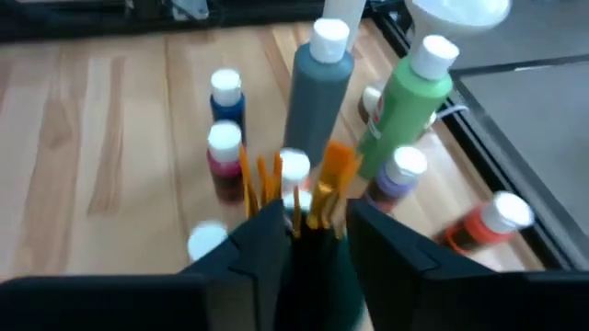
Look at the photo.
Please say if the white cap located at <329, 35> is on the left or right of the tool.
A. left
B. right
B.
Do you need to move left to be aligned with the small paint bottle located at <393, 183>?
A. No
B. Yes
A.
What distance along the pointing axis separates the jaws from the white cap located at <329, 35>?
A. 9.5 cm
B. 13.9 cm
B.
How far above or below the gripper's pointing line is the white cap located at <329, 35> in the wrist camera image?
A. up by 6.6 cm
B. down by 6.6 cm
A.
how much further does the gripper need to advance to be level with the small paint bottle located at <393, 183>
A. 29.0 cm
B. 13.4 cm
C. 19.7 cm
B.
